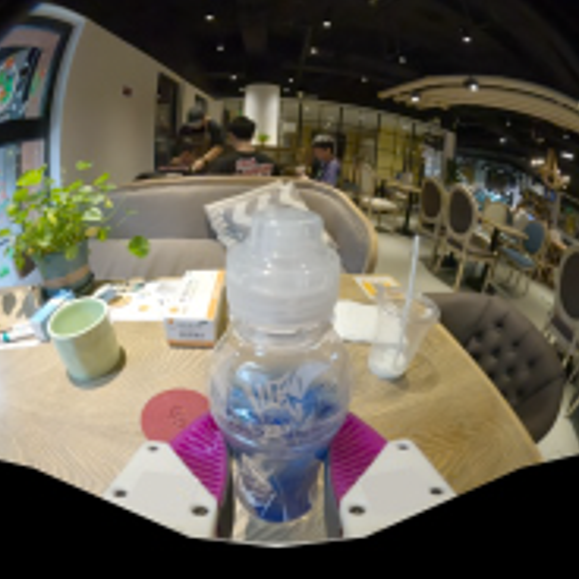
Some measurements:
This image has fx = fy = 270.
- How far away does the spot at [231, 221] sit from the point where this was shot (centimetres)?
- 125.4 centimetres
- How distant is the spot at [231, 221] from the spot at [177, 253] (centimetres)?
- 29.4 centimetres
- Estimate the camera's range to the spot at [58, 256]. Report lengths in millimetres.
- 391 millimetres
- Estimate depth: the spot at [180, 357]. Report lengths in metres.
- 0.362 metres
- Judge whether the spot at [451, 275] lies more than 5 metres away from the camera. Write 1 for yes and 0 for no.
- 0
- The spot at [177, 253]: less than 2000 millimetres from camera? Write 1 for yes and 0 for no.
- 1
